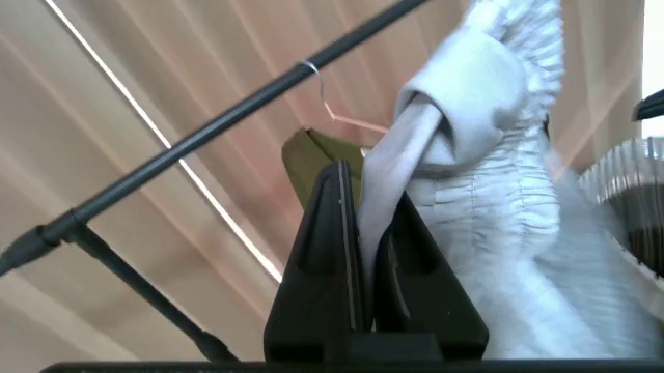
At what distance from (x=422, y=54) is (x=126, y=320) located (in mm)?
814

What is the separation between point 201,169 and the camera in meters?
0.624

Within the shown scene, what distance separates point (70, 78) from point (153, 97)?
0.368 ft

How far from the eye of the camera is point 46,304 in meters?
0.617

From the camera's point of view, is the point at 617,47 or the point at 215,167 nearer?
the point at 215,167

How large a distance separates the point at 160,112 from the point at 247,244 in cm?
31.0

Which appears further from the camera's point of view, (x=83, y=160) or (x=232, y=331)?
(x=232, y=331)

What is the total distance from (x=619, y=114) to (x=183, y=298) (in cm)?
129.0

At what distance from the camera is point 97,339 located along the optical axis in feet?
2.223

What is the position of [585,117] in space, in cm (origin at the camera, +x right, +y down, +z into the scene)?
(72.7, -19.1, 94.8)

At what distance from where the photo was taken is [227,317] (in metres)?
0.770

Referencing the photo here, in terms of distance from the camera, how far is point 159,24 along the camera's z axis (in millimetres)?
514

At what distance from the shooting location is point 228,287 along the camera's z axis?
29.09 inches

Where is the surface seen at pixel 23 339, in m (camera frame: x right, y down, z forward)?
(-0.567, 0.288, 0.624)

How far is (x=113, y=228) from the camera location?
61.0 cm

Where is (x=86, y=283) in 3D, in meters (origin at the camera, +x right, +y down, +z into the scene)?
(-0.450, 0.183, 0.624)

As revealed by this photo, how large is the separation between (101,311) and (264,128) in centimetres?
47.9

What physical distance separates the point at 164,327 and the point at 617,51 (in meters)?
1.314

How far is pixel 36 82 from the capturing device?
19.29 inches

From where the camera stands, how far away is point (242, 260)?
2.384 ft
